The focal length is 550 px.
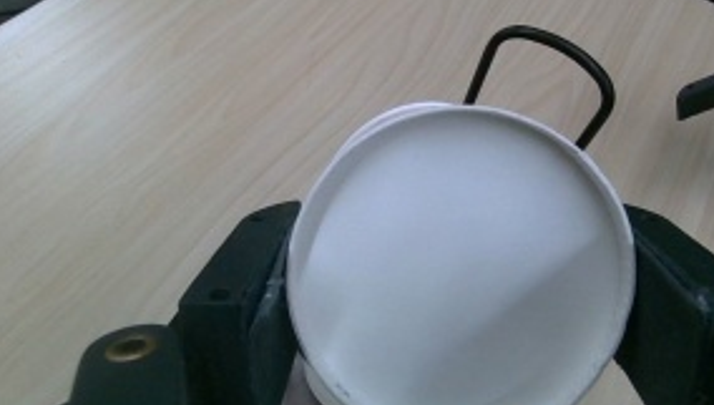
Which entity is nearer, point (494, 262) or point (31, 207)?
point (494, 262)

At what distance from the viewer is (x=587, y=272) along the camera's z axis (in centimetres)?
8.2

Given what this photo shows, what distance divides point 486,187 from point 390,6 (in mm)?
403

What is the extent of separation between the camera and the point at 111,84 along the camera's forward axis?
1.274ft

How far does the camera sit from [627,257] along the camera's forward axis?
0.080 m

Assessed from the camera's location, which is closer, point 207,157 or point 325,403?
point 325,403

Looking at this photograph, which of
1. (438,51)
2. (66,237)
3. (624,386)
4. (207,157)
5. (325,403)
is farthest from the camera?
(438,51)

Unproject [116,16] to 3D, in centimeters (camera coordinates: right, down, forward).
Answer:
(-17.9, -13.9, 42.2)

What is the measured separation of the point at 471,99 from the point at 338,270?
24.1 cm

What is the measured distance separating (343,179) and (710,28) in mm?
529

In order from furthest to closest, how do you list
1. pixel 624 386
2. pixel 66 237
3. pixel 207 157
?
pixel 207 157, pixel 66 237, pixel 624 386

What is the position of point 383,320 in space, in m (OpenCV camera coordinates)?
(0.004, 0.019, 0.085)

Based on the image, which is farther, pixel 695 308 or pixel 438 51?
pixel 438 51

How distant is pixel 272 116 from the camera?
383 mm

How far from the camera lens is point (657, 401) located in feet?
0.250

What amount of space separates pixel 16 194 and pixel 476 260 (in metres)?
0.338

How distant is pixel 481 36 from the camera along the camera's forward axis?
1.452 ft

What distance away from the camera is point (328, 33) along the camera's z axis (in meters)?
0.430

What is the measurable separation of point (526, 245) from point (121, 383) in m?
0.058

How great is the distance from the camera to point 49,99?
378 mm

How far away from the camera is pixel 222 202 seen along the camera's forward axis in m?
0.346

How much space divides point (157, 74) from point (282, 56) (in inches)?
3.51

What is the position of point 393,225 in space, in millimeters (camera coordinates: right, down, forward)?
(6, 4, 84)
